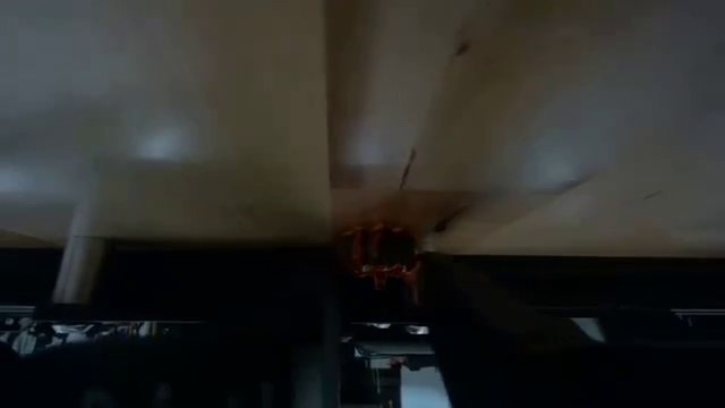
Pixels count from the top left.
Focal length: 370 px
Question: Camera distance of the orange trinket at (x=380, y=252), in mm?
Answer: 101 millimetres.

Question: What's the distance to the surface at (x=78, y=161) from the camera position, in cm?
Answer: 6.7 centimetres.

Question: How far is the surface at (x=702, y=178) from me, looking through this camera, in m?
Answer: 0.072 metres.

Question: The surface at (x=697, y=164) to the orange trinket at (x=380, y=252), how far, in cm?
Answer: 6.9 centimetres.

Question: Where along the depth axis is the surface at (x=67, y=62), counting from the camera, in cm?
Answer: 4.2 centimetres.

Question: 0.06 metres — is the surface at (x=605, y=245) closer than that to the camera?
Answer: No.

